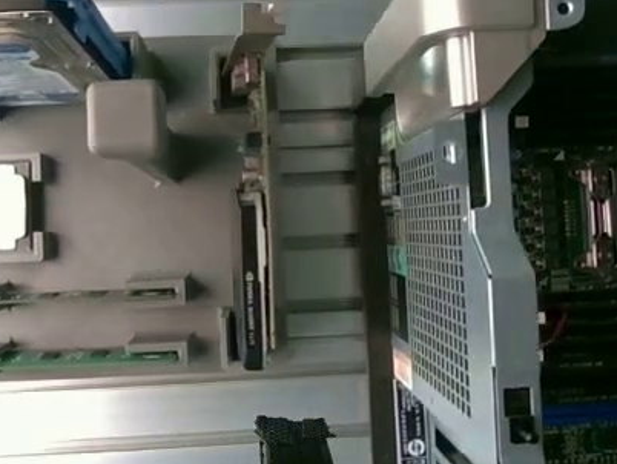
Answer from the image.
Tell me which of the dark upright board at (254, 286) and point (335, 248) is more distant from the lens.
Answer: point (335, 248)
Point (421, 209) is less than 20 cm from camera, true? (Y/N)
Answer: N
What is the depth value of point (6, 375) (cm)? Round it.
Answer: 36 cm
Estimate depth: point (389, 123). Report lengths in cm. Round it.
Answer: 35 cm
